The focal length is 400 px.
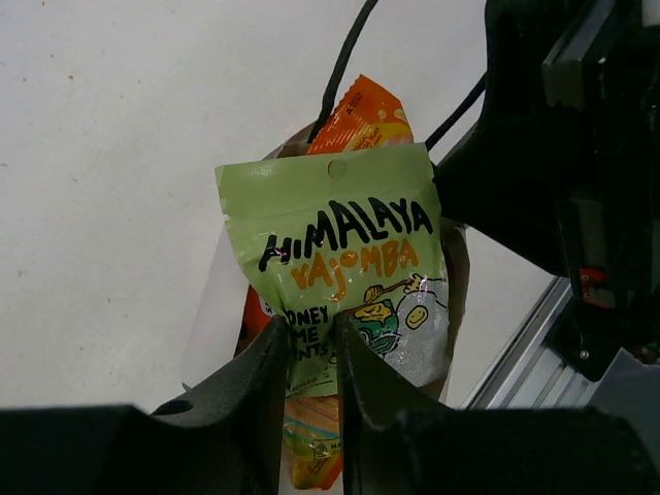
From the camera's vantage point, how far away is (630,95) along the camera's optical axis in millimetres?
70

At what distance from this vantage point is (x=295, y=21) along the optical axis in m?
0.376

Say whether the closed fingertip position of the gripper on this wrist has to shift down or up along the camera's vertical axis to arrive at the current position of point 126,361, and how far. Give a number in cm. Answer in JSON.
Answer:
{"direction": "down", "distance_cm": 6.8}

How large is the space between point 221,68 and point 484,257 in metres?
0.307

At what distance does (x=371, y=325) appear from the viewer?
0.155 meters

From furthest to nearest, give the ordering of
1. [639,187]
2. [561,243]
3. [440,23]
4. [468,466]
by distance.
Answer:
1. [440,23]
2. [561,243]
3. [639,187]
4. [468,466]

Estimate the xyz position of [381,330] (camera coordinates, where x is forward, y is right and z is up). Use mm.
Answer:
(157, 17, -31)

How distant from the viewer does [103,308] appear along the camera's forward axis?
13.08 inches

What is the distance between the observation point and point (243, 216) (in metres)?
0.139

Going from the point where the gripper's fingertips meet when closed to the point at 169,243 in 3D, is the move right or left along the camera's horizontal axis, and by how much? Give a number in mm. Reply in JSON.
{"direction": "left", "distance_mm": 136}

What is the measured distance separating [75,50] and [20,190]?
128mm

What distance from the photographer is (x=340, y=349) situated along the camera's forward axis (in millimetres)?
119

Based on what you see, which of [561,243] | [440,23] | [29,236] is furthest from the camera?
[440,23]

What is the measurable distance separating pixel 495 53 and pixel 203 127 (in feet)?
1.016

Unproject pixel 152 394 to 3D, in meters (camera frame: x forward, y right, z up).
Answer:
(0.336, -0.156, -0.121)

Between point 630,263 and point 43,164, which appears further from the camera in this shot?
point 43,164

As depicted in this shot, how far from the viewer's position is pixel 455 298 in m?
0.184

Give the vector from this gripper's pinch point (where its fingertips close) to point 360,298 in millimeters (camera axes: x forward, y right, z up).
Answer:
(2, 17, 7)

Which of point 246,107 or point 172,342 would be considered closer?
point 172,342

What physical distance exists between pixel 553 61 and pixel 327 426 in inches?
5.60

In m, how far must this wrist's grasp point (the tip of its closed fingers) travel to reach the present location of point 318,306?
0.008

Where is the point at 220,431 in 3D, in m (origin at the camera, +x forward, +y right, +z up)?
(0.055, -0.016, -0.025)

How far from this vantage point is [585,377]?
406mm

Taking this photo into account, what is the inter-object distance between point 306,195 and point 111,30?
31.9 centimetres

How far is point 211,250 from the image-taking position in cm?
35.1

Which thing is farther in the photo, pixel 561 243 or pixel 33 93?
pixel 33 93

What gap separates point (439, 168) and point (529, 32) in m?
0.084
